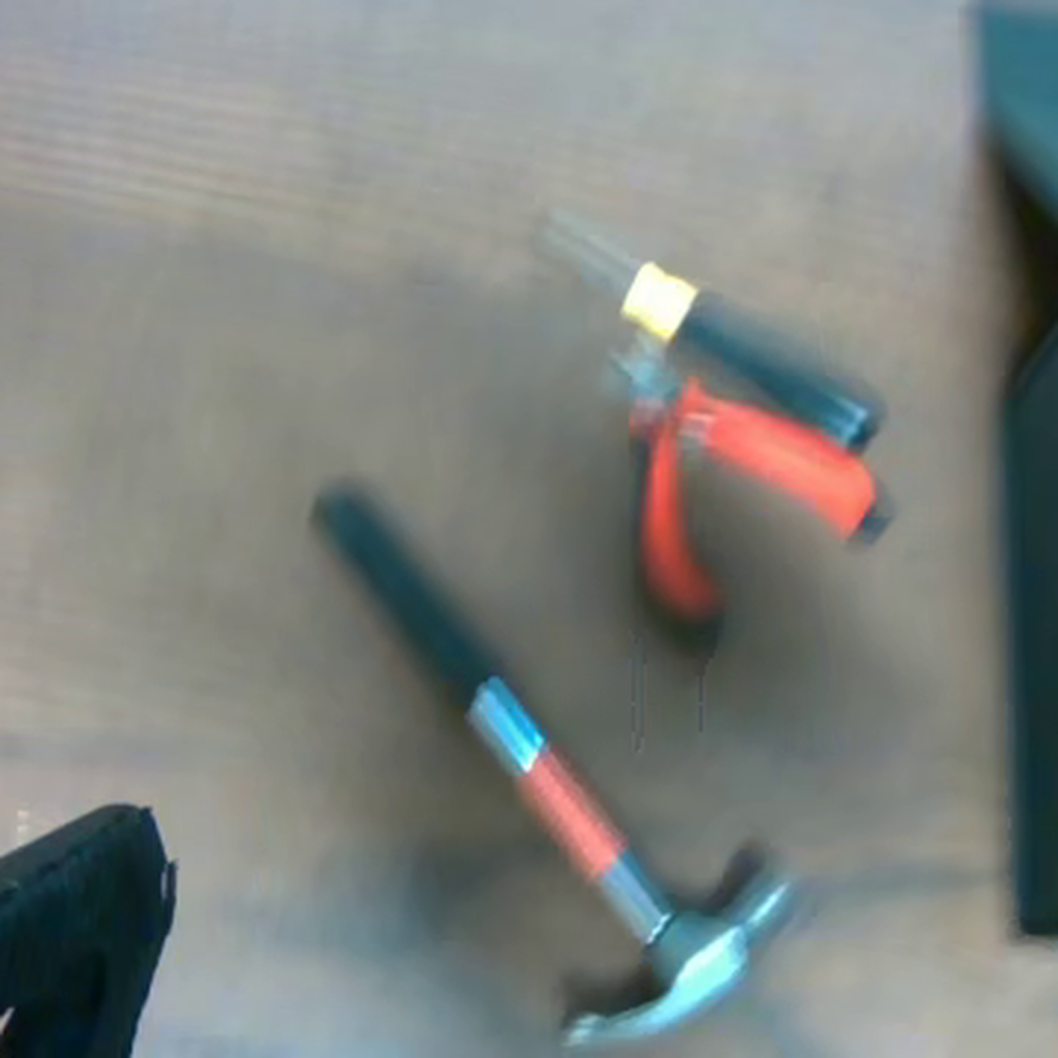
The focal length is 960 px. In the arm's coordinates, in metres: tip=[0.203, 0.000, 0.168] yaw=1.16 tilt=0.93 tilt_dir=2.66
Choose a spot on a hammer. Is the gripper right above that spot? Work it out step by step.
Hammer: pixel (703, 938)
Going straight down, the gripper lands at: (569, 962)
Error right in the picture ~ 0.034 m
Error up in the picture ~ 0.005 m
Picture right, in the arm's axes = (cos(yaw), sin(yaw)) = (cos(1.16), sin(1.16)) = (0.399, 0.917)
Picture up, in the arm's axes = (-sin(yaw), cos(yaw)) = (-0.917, 0.399)
Move = error right * picture right + error up * picture up = 0.034 * (0.399, 0.917) + 0.005 * (-0.917, 0.399) = (0.009, 0.033) m
New position = tip + move = (0.203, 0.000) + (0.009, 0.033) = (0.212, 0.033) m
Length of the move = sqrt(0.009**2 + 0.033**2) = 0.034 m
Lined up (within 0.02 m)? 0.034 >= 0.02, so no
